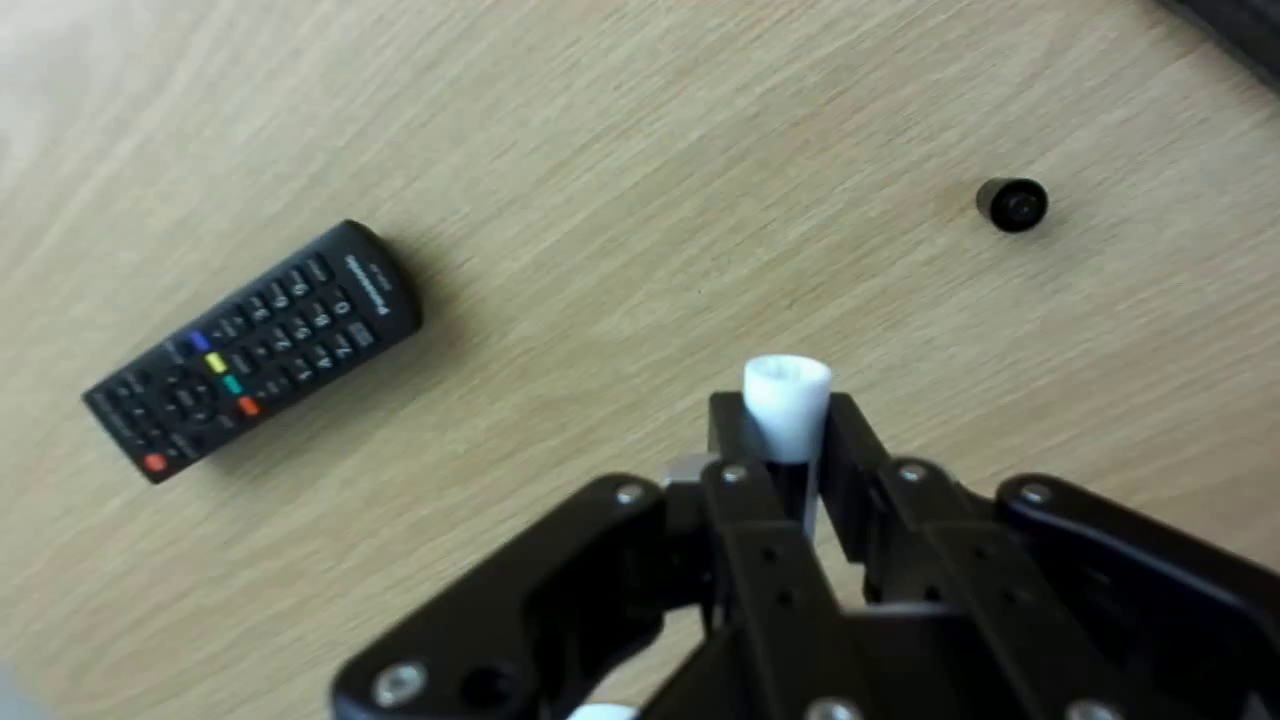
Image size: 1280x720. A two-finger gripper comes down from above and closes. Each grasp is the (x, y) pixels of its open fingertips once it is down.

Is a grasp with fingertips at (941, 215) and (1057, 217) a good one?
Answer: Yes

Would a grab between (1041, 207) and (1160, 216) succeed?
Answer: No

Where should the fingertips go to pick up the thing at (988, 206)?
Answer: [[975, 254], [1029, 144]]

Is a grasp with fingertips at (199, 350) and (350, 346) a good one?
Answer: No

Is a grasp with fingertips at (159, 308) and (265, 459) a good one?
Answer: Yes

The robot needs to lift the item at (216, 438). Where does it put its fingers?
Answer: [[222, 277], [322, 416]]

